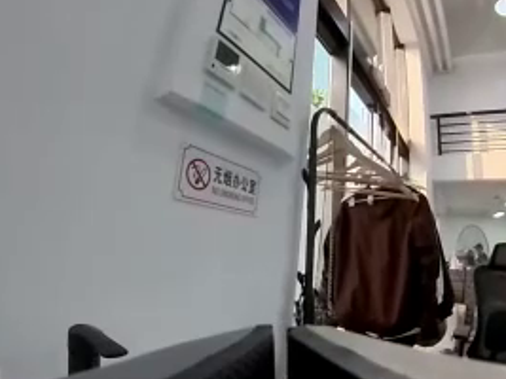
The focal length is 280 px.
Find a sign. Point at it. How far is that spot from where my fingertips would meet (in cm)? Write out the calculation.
Where the fingertips would meet: at (298, 317), depth: about 11.0 cm
Sign: at (218, 175), depth: about 62.2 cm
Ahead = object depth - fingertip depth = 62.2 - 11.0 = 51.2 cm
Right of the fingertips: about -14.1 cm
Down from the fingertips: about -7.9 cm
Distance = sqrt(ahead^2 + right^2 + down^2) = sqrt(51.2^2 + (-14.1)^2 + (-7.9)^2) = 53.7 cm
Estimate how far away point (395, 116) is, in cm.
342.7
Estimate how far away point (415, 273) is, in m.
1.144
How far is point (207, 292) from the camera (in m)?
0.576
